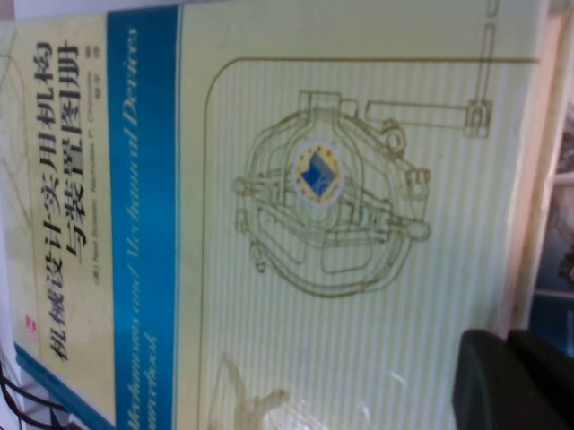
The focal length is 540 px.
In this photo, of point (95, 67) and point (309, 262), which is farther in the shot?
point (95, 67)

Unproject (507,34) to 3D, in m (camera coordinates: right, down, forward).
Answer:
(0.043, -0.037, 0.106)

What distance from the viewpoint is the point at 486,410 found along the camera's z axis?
90 mm

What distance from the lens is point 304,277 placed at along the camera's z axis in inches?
5.80

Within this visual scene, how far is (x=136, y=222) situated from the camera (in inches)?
7.72

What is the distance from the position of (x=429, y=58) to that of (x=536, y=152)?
0.029 metres

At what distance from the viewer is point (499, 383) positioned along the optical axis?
0.093 meters

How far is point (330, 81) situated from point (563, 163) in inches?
2.16

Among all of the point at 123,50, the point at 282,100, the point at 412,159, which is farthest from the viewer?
the point at 123,50

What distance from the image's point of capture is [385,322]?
0.436ft

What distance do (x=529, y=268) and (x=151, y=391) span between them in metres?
0.148

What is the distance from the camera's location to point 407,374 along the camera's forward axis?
131mm

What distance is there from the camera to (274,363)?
161 millimetres

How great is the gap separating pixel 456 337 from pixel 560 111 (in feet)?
0.171

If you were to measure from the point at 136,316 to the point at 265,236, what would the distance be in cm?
7.8

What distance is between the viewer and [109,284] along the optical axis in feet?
0.705

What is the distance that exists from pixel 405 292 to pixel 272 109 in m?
0.059

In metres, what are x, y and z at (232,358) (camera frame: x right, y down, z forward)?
(-0.017, 0.042, 0.173)

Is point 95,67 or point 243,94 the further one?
point 95,67

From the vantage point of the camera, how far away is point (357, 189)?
131 mm

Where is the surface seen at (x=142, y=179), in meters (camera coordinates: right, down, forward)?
(-0.050, -0.016, 0.189)

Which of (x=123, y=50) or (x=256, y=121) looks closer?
(x=256, y=121)

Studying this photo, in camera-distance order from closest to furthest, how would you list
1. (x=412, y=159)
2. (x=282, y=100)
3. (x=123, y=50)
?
(x=412, y=159) < (x=282, y=100) < (x=123, y=50)
